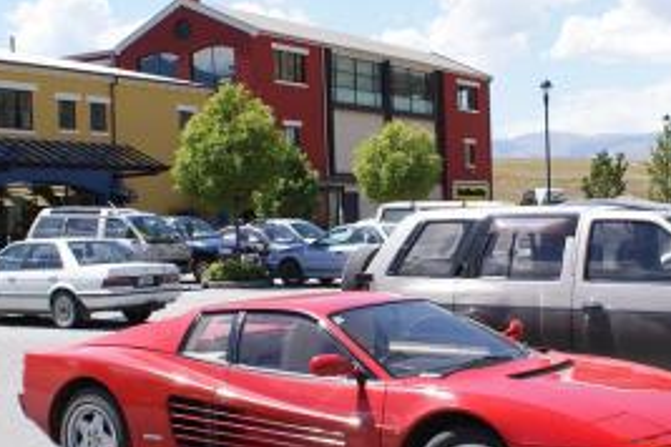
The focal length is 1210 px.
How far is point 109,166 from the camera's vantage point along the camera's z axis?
42792 millimetres

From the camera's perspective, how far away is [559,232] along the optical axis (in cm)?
953

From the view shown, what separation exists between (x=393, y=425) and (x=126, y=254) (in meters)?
14.2

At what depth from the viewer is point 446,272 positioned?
986cm

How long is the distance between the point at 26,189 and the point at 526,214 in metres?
35.9

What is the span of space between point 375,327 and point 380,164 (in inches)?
1420

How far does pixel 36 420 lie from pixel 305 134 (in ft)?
145

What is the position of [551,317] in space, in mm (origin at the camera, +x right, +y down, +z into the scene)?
(1676, 731, 9296)

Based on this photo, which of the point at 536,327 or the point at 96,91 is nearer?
the point at 536,327

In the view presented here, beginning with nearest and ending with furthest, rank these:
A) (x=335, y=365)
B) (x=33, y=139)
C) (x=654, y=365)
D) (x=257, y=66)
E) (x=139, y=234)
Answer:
(x=335, y=365) → (x=654, y=365) → (x=139, y=234) → (x=33, y=139) → (x=257, y=66)

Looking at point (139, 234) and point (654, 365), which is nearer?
point (654, 365)

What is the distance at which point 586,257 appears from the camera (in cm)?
939

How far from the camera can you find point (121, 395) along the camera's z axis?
7.61 m

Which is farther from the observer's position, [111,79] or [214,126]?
[111,79]

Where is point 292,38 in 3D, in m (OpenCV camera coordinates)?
(-1.79, -7.79, 51.37)

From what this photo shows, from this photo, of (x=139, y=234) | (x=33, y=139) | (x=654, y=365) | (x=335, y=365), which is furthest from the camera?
(x=33, y=139)

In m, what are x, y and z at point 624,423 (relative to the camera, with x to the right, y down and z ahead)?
(1.45, 1.00, 6.00)

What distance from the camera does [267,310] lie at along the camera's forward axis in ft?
24.0

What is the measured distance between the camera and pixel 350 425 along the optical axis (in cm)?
659

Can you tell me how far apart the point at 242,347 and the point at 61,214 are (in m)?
23.5

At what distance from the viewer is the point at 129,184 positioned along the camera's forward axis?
1811 inches

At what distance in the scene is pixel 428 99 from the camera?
199 ft

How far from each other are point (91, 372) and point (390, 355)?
2050 mm
